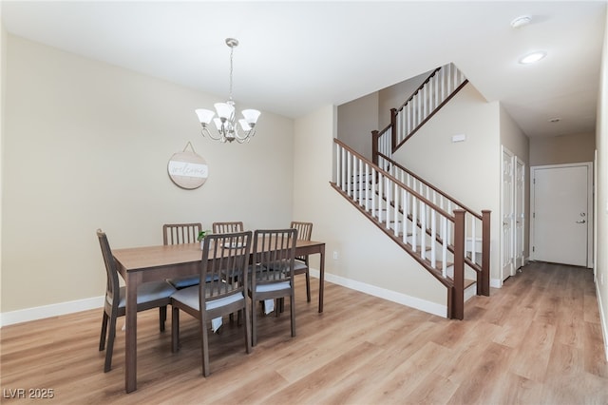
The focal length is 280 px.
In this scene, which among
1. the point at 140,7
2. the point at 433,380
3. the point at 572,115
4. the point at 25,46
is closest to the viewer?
the point at 433,380

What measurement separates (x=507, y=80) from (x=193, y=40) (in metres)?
3.56

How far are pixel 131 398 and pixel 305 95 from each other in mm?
3760

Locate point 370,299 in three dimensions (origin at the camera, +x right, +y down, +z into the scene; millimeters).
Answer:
(819, 1208, 3434)

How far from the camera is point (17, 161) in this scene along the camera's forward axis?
265cm

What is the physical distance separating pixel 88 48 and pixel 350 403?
3.92m

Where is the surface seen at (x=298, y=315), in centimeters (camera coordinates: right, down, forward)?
(-6, 119, 294)

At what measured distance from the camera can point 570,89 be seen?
3.52 meters

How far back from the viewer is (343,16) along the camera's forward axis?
2.30 m

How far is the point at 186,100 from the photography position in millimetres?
3746

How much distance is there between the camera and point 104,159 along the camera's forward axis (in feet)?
10.2

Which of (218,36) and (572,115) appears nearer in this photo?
(218,36)

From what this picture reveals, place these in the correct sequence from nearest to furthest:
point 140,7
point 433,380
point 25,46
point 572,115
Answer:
point 433,380 < point 140,7 < point 25,46 < point 572,115

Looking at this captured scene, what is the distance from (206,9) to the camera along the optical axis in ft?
7.38

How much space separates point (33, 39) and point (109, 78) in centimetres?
65

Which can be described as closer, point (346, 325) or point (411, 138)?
point (346, 325)

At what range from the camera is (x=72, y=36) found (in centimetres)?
266

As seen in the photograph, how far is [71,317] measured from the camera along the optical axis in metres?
2.81

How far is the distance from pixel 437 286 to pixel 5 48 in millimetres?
4856

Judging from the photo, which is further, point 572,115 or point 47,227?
point 572,115

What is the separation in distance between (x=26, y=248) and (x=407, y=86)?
6.61 meters

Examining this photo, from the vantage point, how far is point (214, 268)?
6.43 ft

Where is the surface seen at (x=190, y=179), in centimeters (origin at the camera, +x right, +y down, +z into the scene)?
(-154, -32, 376)
